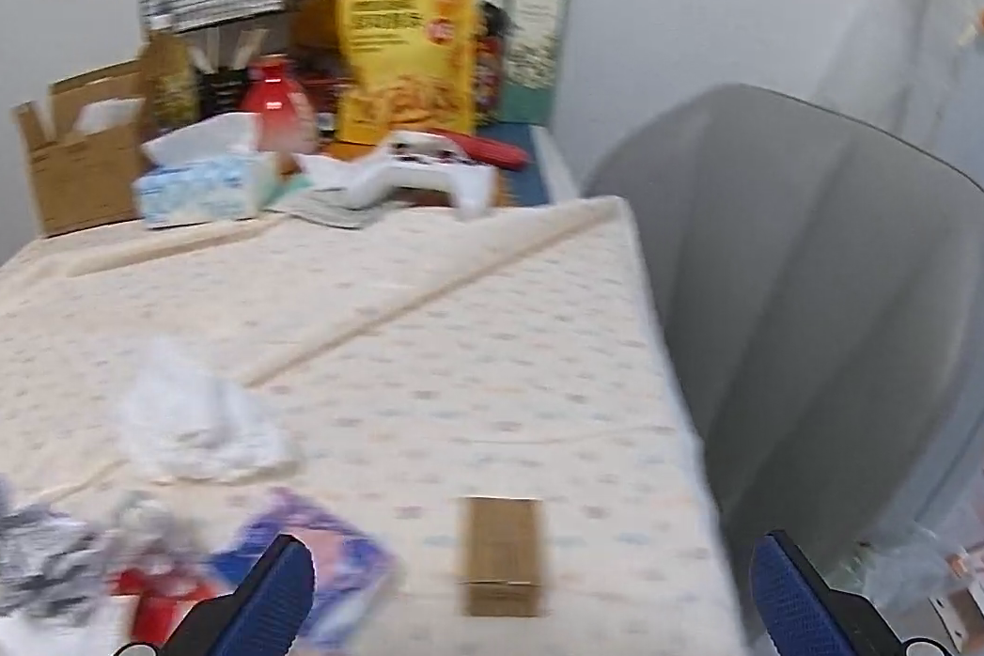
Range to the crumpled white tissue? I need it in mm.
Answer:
249 mm
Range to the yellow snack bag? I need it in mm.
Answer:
663 mm
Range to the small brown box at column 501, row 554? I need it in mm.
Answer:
223 mm
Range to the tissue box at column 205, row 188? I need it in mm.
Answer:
481 mm
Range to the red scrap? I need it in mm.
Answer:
196 mm
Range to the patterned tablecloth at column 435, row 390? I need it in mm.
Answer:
340 mm
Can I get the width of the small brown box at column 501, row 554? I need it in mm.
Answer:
33 mm
